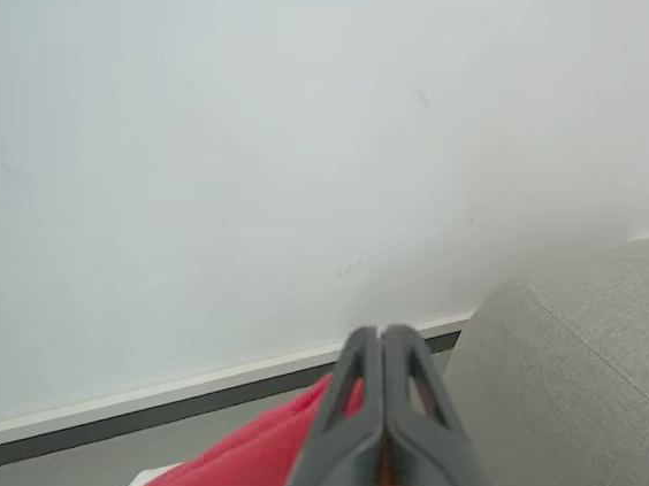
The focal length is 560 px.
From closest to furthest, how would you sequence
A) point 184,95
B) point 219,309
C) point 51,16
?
point 51,16, point 184,95, point 219,309

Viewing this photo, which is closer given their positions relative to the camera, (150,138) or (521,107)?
(150,138)

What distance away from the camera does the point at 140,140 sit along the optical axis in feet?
1.899

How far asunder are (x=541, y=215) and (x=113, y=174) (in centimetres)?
63.7

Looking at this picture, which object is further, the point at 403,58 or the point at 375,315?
the point at 375,315

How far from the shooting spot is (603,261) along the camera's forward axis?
58.3cm

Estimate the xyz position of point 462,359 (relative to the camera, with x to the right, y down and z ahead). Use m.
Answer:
(0.159, 0.134, 0.630)

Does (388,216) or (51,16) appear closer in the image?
(51,16)

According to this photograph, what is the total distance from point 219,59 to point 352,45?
144mm

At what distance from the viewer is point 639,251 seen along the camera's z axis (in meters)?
0.608

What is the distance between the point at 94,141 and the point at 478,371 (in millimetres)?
455

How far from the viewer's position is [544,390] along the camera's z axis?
0.512 meters

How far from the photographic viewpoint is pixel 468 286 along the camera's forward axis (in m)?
0.903

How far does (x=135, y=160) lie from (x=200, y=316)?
220mm

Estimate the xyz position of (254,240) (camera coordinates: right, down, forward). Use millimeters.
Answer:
(-83, -2, 690)

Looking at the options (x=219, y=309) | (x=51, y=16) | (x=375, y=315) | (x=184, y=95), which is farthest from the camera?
(x=375, y=315)

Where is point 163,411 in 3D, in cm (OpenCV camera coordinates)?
(-21.8, 23.1, 76.2)

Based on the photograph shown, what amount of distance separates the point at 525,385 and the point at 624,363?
0.097 metres

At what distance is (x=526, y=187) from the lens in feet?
2.763

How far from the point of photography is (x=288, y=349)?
0.807m

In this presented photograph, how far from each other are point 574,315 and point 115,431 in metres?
0.591

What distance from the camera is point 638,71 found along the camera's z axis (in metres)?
0.809

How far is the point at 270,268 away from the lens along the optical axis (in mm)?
720
